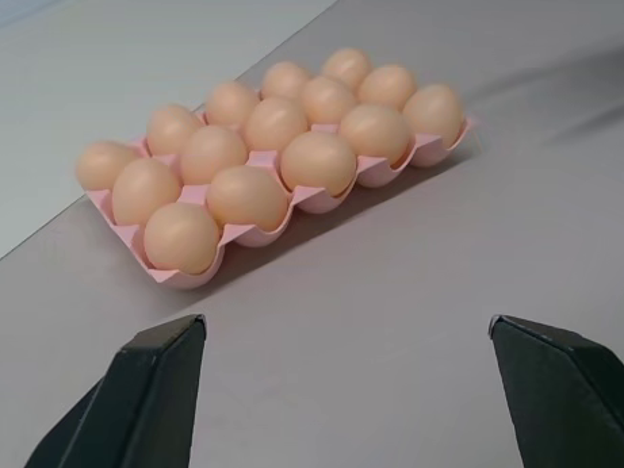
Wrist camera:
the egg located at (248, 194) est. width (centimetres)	4.3
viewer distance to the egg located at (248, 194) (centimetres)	27.6
